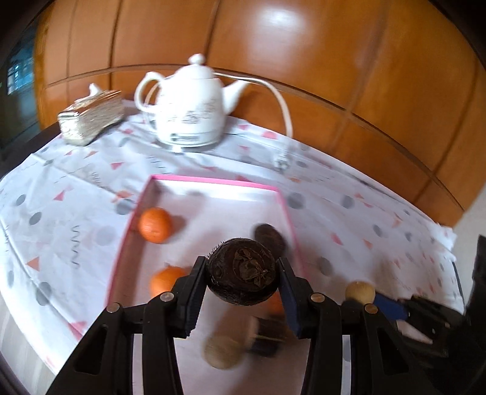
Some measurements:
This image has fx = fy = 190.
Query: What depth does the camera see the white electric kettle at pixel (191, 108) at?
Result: 28.8 centimetres
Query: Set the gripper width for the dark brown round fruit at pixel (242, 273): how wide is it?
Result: 4.2 centimetres
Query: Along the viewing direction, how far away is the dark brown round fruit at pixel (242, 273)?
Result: 10.0 centimetres
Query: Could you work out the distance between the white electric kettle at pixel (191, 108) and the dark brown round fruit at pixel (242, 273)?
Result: 30.1 centimetres
